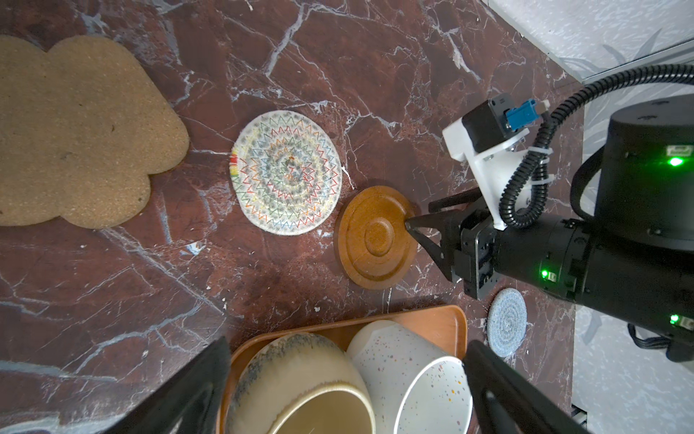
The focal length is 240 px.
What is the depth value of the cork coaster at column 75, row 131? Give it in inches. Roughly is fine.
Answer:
The cork coaster at column 75, row 131 sits about 6 inches away.
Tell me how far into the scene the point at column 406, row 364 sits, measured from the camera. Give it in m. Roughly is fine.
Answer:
Depth: 0.19 meters.
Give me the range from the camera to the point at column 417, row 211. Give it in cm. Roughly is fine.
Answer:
Looks like 31 centimeters.
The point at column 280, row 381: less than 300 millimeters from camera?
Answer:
Yes.
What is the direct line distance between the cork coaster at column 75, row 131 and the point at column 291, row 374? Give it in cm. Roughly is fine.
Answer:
Around 20 centimeters.
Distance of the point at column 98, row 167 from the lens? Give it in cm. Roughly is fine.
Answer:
It's roughly 16 centimeters from the lens.
